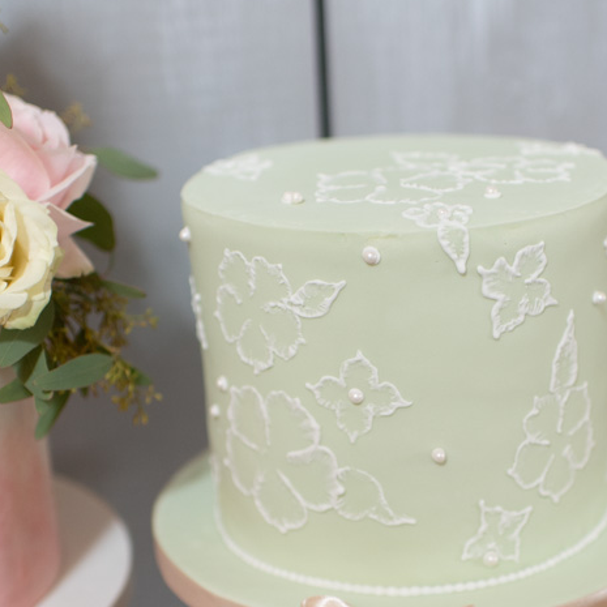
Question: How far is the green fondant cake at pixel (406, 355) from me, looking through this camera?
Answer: 0.592 metres

